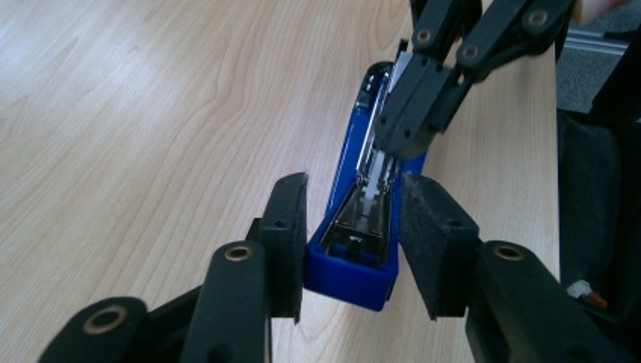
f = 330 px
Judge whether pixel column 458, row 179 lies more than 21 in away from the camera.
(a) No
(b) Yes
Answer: (a)
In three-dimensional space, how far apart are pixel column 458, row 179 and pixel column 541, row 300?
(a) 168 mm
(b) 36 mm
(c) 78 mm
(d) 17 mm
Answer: (a)
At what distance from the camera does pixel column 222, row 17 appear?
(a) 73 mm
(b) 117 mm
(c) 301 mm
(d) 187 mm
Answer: (c)
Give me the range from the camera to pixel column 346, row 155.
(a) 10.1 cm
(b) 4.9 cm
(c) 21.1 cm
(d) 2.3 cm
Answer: (c)
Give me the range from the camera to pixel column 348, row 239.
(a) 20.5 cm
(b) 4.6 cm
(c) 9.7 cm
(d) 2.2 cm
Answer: (c)
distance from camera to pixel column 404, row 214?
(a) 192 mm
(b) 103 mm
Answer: (b)
